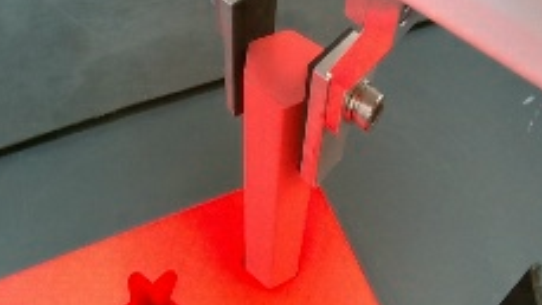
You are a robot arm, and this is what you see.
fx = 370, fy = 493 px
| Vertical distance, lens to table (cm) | 22.9 |
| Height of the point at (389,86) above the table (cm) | 0.0 |
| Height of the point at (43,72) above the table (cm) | 3.7 |
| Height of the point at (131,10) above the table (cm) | 5.5 |
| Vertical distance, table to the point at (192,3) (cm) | 5.1 |
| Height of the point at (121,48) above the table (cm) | 3.8 |
